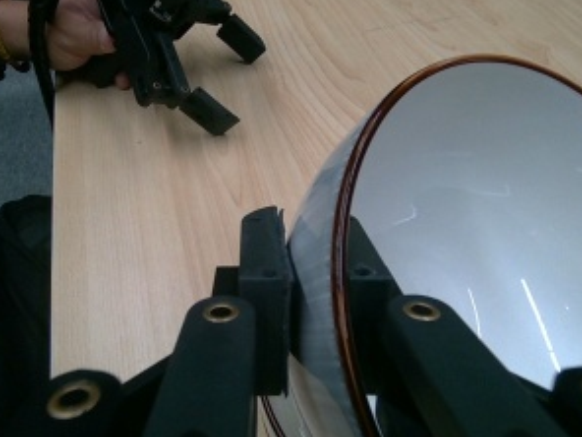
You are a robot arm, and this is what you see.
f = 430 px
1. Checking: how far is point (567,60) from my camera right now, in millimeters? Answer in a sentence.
Point (567,60) has a depth from the camera of 379mm.
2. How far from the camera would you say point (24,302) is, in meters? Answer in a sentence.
The z-distance from the camera to point (24,302) is 0.305m.
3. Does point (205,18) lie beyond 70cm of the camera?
No.
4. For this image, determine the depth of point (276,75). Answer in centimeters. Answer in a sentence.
Point (276,75) lies at roughly 36.8cm from the camera.
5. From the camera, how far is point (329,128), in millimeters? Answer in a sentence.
Point (329,128) lies at roughly 329mm from the camera.
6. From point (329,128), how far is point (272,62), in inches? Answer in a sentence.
A string stretched from point (329,128) to point (272,62) would measure 3.9in.
